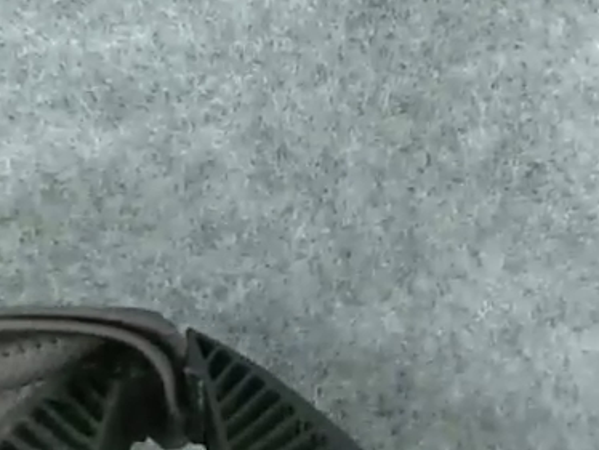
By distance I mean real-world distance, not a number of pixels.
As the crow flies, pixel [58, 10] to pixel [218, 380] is 8.7 centimetres.
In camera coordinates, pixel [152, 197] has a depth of 15.1 centimetres.
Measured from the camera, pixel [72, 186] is 14.8 centimetres away.
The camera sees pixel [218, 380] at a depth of 11.9 centimetres.
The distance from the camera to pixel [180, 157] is 15.3 centimetres.
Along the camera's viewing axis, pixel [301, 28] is 16.3 centimetres out.
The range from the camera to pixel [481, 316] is 16.1 centimetres.
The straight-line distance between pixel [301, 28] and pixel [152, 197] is 5.0 centimetres.
